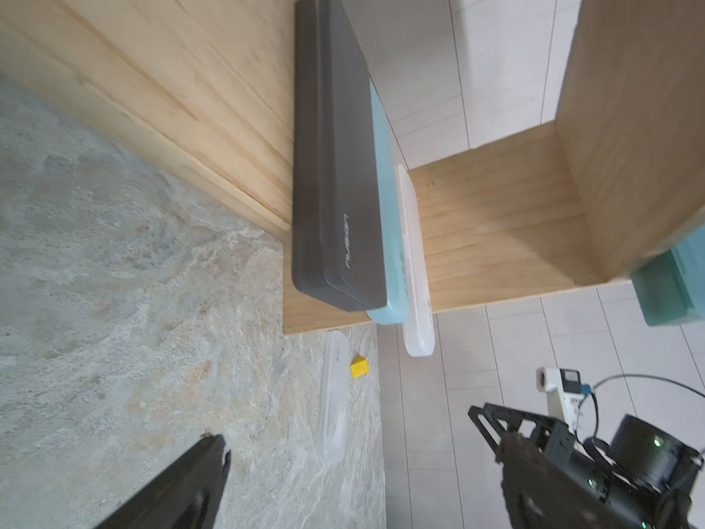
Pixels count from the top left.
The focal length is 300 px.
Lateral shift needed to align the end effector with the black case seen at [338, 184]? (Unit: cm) 1.4 to the left
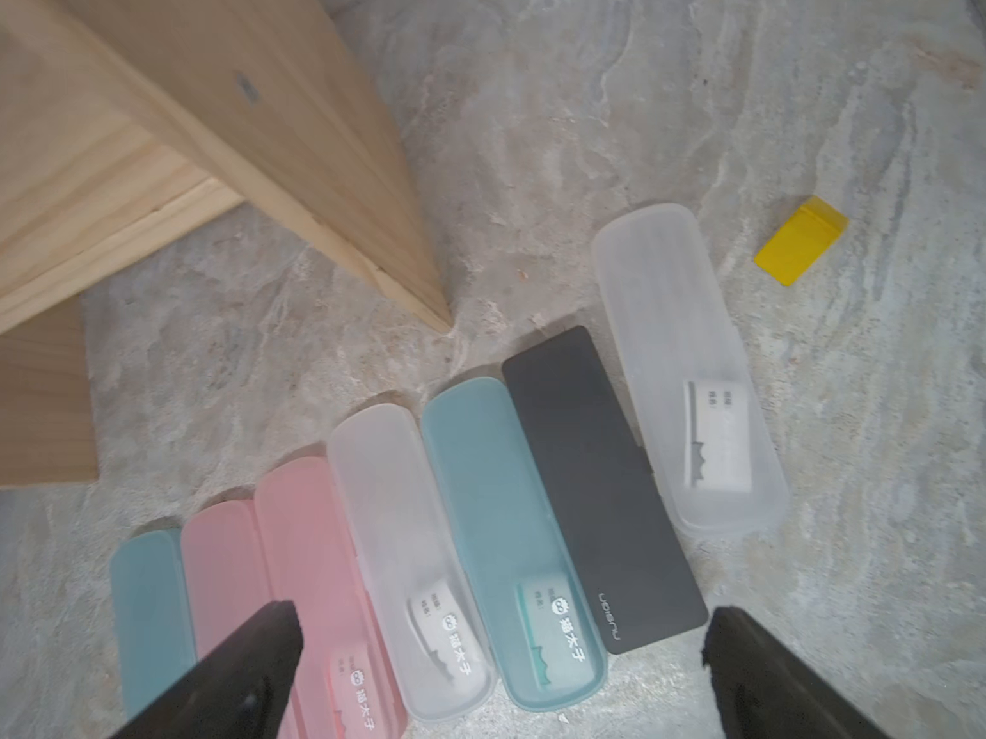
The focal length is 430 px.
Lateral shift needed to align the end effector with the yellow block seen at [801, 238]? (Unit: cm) 19.8 to the right
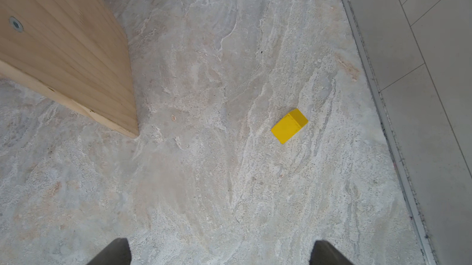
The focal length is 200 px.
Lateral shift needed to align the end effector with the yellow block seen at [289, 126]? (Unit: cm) 10.9 to the right
